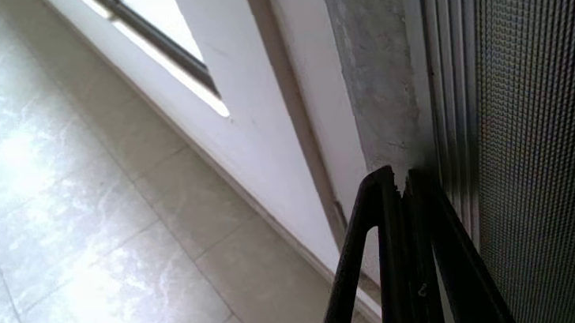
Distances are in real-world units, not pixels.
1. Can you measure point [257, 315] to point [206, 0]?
94.6 centimetres
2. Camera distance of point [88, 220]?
212.0 centimetres
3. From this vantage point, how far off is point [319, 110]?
95.6 centimetres
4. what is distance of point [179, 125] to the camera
222.3 centimetres
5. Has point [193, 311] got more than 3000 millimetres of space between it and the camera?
no
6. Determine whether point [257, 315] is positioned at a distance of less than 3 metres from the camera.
yes
